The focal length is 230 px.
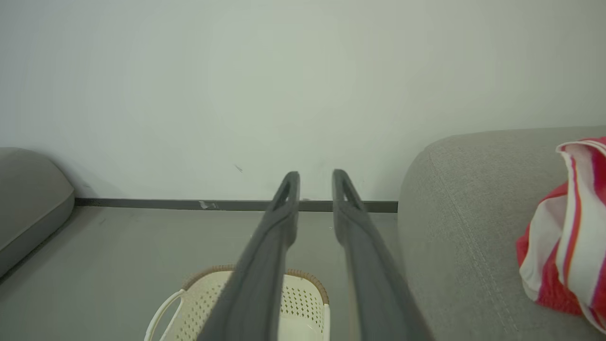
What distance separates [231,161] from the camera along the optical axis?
70.6 centimetres

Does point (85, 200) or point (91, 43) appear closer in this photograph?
point (91, 43)

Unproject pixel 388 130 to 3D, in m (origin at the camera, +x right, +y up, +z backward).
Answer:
(0.200, 0.092, -0.555)

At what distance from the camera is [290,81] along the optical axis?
1.735 ft

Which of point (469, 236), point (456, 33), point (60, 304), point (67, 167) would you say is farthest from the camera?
point (67, 167)

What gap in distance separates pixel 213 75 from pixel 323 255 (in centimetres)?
53.0

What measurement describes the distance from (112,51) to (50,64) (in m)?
0.241

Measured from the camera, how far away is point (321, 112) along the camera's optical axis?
0.560 meters

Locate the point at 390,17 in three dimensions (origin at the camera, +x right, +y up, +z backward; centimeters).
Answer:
(15.8, 27.8, -42.1)

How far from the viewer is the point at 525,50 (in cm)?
40.6

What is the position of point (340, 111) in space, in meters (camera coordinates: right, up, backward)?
(0.085, 0.136, -0.548)

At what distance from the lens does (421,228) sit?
0.344 meters

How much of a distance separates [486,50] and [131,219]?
1.156 metres

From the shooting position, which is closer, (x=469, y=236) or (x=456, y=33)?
(x=469, y=236)

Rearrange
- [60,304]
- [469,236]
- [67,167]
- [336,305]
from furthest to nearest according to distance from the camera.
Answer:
[67,167] → [60,304] → [336,305] → [469,236]

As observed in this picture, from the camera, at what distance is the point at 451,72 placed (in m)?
0.455

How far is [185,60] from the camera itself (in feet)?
1.786

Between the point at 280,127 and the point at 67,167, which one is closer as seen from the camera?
the point at 280,127

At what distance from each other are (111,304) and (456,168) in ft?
2.789

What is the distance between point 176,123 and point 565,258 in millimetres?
765

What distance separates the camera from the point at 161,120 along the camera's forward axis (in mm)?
660

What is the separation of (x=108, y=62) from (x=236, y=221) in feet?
1.860

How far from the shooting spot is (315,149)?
2.051ft
